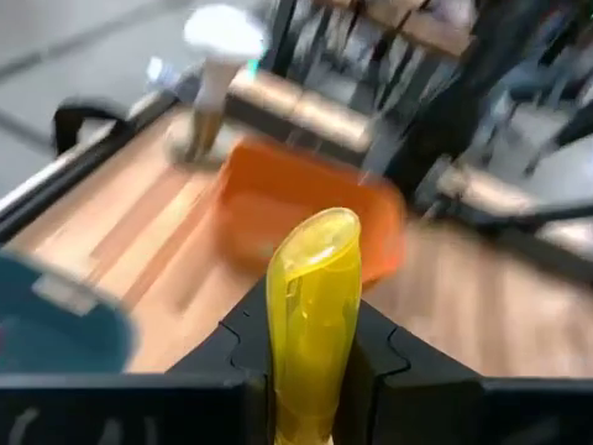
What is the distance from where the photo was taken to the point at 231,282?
16.58 inches

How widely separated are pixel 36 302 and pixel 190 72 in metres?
0.469

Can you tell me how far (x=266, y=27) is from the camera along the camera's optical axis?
5.872 feet

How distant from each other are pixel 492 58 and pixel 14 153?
5.765 ft

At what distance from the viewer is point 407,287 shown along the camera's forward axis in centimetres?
50.6

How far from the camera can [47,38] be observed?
2.197 meters

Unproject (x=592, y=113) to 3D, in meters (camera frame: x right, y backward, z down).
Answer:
(0.128, -0.183, -0.047)

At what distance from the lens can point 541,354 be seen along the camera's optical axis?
0.506 metres

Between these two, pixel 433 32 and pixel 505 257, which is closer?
pixel 505 257

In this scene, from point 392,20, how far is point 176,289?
4.613 feet

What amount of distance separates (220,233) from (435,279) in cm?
29.4

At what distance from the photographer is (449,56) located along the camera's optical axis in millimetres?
1479

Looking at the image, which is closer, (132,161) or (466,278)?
(132,161)

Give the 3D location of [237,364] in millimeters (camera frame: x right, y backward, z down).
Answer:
(-9, -60, 21)

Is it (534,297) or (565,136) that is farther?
(534,297)

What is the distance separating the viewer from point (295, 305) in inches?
2.60

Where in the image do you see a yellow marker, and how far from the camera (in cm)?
(314, 308), 6.5 cm

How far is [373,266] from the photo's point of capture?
1.384 feet
